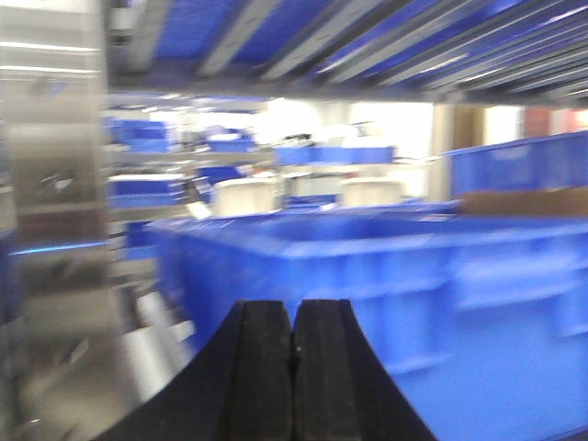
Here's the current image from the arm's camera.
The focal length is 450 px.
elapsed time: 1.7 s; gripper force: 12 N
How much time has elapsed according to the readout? The elapsed time is 1.7 s.
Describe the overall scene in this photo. The view is blurry and looks along what seem to be racks or shelves holding blue bins, with metal-looking rails overhead. Some pale and brown items are visible further back. Dark gripper fingers show at the bottom edge.
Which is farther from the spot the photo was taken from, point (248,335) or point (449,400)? Point (449,400).
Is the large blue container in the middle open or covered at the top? Open at the top
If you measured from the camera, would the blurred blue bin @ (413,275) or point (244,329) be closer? Point (244,329).
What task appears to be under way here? The gripper may be approaching a blue bin to pick or place something, though the exact task isn't clear.
